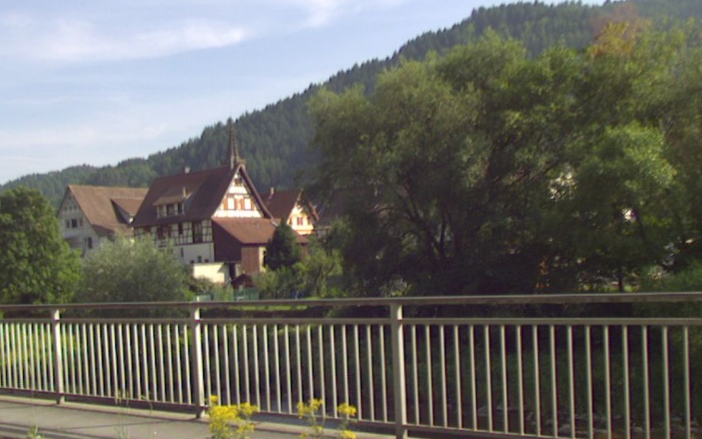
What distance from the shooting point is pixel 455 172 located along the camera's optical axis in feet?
145

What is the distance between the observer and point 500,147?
164 feet

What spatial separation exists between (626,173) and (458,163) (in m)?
8.47

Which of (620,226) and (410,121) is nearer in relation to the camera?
(620,226)

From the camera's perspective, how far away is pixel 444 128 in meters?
47.2

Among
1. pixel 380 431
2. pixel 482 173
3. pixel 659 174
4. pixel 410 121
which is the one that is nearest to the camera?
pixel 380 431

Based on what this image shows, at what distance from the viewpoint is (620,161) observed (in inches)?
1486

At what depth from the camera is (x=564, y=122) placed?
47.6 m

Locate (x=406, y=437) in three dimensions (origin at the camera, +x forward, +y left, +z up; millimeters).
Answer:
(7443, -451, -1778)

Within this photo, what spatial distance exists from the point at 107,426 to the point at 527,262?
128 ft

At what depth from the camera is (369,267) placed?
171 ft

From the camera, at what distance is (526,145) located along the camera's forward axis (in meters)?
44.9

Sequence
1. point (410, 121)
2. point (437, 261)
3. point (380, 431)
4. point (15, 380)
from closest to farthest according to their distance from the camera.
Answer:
point (380, 431)
point (15, 380)
point (410, 121)
point (437, 261)

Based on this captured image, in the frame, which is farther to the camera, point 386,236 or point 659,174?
point 386,236

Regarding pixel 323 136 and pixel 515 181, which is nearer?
pixel 323 136

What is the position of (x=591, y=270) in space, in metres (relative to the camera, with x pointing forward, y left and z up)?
(47.07, -11.95, -2.58)

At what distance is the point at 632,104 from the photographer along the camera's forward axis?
1768 inches

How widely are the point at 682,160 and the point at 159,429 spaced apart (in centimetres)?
3605

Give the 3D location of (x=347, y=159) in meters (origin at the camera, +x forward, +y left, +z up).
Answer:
(51.36, 0.39, 3.26)

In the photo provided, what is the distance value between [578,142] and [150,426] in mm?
41193

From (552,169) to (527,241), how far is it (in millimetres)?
4251

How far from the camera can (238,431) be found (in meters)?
8.08

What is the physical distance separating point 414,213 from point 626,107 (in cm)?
1341
